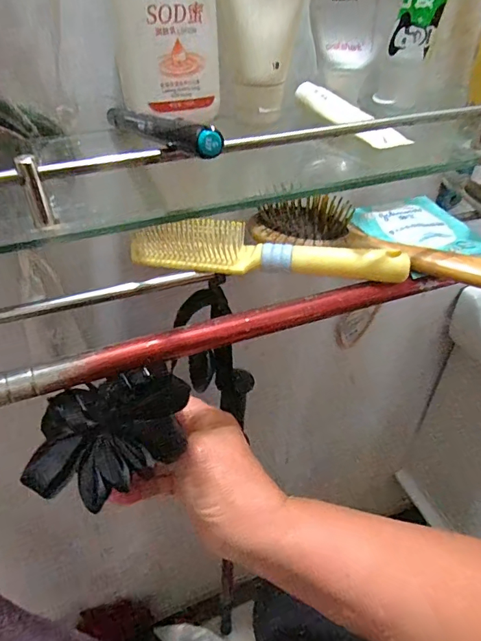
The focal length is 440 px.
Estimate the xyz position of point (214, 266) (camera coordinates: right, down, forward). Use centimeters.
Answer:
(-1.8, -3.9, 31.6)

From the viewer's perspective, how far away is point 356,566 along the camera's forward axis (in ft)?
0.903

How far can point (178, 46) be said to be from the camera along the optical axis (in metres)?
0.257

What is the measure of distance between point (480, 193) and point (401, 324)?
227 mm

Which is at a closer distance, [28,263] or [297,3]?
[297,3]

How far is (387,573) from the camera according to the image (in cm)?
27.1

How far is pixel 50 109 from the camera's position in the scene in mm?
272

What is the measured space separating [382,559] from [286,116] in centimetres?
30.1

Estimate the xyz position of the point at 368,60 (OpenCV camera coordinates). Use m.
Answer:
(0.084, -0.172, 0.291)

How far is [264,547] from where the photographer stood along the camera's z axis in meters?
0.286

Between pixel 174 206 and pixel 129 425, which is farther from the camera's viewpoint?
pixel 174 206

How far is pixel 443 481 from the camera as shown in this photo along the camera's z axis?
0.732m

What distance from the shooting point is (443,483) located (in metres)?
0.734

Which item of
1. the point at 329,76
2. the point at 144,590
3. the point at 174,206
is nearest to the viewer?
the point at 329,76

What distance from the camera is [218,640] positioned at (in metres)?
0.750

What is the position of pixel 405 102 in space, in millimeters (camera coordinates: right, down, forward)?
(121, -160, 324)

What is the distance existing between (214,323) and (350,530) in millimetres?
162

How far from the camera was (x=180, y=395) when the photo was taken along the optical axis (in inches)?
12.15

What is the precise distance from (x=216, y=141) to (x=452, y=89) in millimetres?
326

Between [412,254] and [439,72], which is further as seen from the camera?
[439,72]

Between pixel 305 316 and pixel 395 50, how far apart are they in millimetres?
195

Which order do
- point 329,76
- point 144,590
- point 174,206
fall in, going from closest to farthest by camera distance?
point 329,76 < point 174,206 < point 144,590
